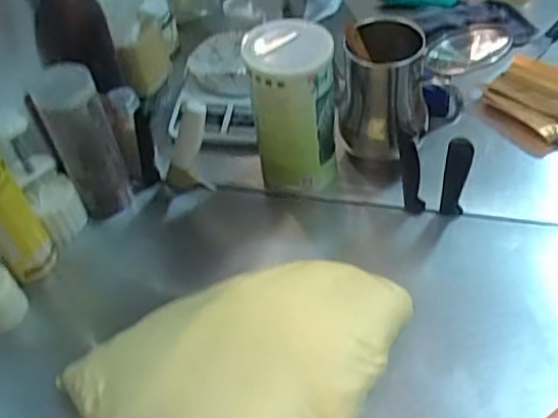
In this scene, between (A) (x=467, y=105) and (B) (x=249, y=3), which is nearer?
(A) (x=467, y=105)

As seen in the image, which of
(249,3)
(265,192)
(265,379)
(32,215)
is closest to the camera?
(265,379)

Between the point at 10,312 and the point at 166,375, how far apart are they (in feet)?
0.724

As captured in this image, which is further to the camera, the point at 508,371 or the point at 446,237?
the point at 446,237

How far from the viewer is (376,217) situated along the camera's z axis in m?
0.834

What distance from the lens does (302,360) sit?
2.085 feet

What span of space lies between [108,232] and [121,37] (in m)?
0.254

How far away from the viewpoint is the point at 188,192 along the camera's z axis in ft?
2.893

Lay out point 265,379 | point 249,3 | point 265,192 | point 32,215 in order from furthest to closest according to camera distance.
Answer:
point 249,3 > point 265,192 > point 32,215 > point 265,379

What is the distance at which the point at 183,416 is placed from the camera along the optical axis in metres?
0.603

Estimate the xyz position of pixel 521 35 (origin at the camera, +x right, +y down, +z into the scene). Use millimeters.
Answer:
(381, -272, 989)

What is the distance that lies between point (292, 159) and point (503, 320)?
32.6cm

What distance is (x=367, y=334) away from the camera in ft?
2.183

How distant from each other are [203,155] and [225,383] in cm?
40.3

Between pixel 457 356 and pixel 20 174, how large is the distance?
1.729ft

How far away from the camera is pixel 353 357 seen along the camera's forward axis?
649 millimetres

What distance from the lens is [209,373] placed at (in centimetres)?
62.9

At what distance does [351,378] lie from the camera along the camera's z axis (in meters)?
0.640

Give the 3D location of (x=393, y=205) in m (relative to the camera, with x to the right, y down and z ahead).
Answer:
(0.152, -0.005, 0.835)

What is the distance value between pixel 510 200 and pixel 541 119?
14.4cm

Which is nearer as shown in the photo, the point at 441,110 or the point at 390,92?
the point at 390,92

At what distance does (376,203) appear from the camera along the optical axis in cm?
84.7

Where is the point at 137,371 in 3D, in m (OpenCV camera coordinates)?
(-0.139, 0.162, 0.639)
